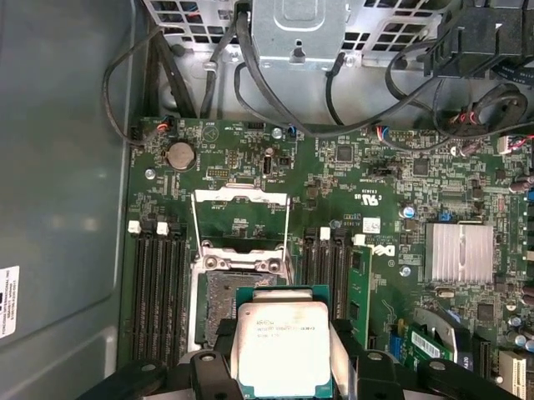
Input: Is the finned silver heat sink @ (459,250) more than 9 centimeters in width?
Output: no
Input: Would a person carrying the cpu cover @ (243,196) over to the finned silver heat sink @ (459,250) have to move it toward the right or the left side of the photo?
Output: right
